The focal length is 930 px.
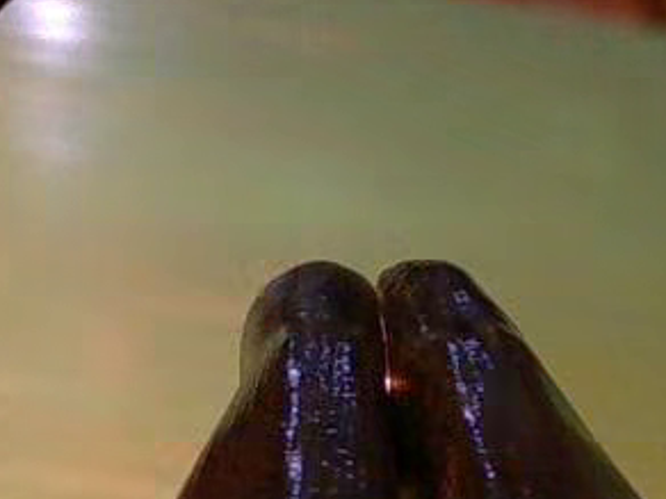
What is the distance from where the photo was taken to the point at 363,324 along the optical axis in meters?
0.077

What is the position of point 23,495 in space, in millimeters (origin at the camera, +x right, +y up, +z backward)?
(-80, -64, -237)

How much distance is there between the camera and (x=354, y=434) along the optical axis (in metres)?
0.066

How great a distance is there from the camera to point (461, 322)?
7.8cm

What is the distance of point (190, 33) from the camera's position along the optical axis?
0.432m

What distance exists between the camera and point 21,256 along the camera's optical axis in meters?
0.307

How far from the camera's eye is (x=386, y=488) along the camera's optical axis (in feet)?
0.208

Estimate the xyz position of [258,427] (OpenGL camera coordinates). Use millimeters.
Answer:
(-5, -13, -67)

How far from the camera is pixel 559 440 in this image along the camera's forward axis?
6.7 centimetres

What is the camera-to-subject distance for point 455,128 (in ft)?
1.251

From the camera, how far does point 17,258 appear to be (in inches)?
12.04
